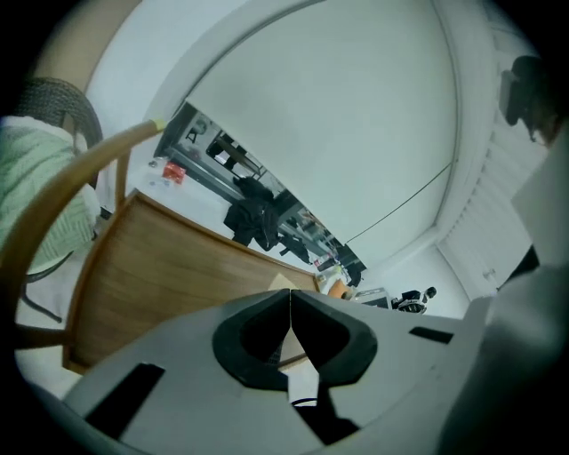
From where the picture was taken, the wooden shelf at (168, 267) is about 17.9 cm away.
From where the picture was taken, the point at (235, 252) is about 31.6 cm away.
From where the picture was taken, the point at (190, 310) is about 17.3 cm away.
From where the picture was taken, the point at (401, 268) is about 230.3 cm away.
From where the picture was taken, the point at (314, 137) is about 62.1 cm away.
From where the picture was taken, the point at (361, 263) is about 232.1 cm away.
